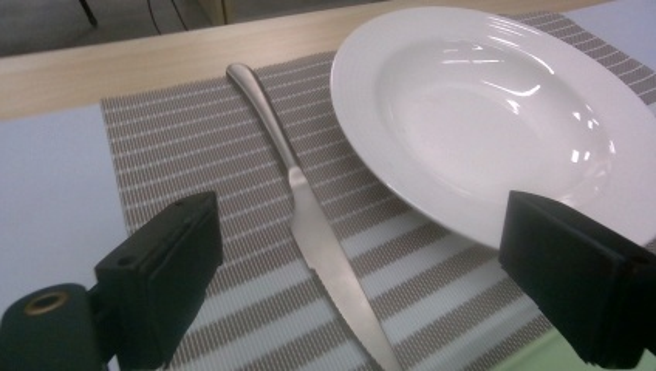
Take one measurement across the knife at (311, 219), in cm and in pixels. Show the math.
Actual size ≈ 2.1 cm
Edge pixels: (291, 230), (324, 213)
Size in the image = sqrt((324 - 291)^2 + (230 - 213)^2) = 37 px
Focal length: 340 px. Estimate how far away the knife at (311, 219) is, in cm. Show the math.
Distance = focal length * actual size / size in the image = 340 * 2.1 / 37 = 19.3 cm
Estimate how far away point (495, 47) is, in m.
0.261
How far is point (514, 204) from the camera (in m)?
0.088
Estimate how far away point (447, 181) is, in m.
0.203
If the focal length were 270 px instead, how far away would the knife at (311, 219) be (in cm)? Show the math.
Distance = focal length * actual size / size in the image = 270 * 2.1 / 37 = 15.3 cm
